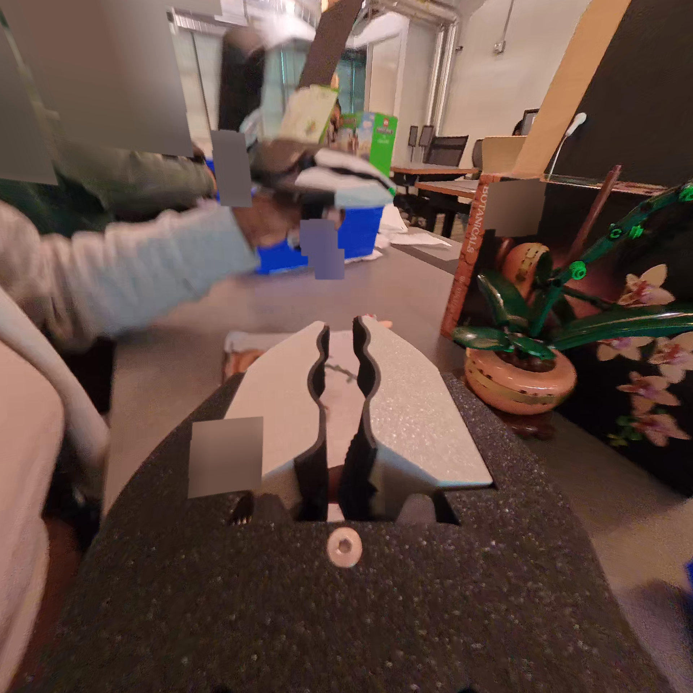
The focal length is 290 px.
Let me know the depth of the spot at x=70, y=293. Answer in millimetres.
Approx. 303 millimetres.
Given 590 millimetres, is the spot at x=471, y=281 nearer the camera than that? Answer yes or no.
Yes.
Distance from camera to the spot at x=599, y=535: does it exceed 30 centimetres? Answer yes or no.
No.
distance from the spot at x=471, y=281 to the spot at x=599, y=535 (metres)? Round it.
Approx. 0.25 metres.
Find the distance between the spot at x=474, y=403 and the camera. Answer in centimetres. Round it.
Approx. 8 centimetres.
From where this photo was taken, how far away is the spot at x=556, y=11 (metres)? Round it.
Approx. 3.49 metres.
